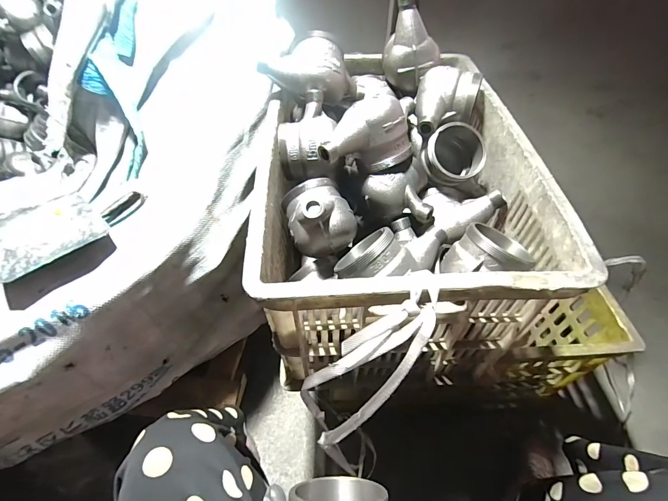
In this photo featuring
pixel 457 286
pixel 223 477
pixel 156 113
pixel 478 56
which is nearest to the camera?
pixel 457 286

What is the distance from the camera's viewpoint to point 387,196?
1.482ft

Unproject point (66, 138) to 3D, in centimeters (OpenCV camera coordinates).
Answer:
(-43.3, -18.1, 56.2)

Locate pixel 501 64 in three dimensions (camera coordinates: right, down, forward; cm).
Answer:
(104.7, -116.3, 216.7)

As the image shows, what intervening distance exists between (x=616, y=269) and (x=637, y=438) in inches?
14.54

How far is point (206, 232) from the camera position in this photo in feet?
1.613

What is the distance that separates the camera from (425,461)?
0.722m

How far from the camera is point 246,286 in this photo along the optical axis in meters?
0.297

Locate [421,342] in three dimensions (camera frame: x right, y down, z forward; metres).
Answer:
(0.069, 0.072, 0.273)

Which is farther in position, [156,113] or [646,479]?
[156,113]

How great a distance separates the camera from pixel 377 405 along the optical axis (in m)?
0.276

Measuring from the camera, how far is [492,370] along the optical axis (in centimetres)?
49.8

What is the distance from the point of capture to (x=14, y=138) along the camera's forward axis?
0.815 m

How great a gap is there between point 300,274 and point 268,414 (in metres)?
0.491

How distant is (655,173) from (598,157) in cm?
19.2

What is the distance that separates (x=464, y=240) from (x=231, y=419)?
0.457m

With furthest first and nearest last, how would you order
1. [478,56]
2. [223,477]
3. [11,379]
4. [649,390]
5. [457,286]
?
[478,56] → [649,390] → [11,379] → [223,477] → [457,286]

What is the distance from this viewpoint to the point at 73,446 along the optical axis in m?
0.587

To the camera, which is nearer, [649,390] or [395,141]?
[395,141]

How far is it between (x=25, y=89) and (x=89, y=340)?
0.698m

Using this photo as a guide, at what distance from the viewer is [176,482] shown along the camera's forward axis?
317 millimetres

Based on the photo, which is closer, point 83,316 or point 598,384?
point 83,316

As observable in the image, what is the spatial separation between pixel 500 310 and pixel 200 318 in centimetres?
44.3
